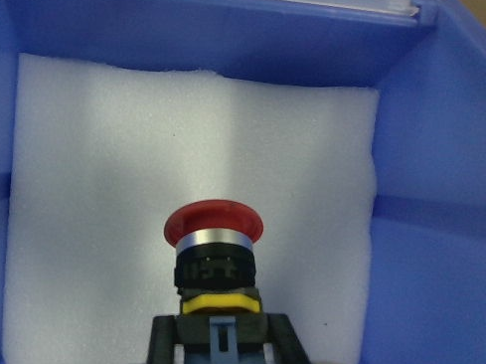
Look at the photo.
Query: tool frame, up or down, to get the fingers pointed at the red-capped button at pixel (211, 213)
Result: It's up.
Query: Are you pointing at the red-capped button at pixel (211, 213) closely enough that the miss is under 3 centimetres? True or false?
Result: False.
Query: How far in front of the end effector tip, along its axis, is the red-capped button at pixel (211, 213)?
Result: It's 0.3 inches.
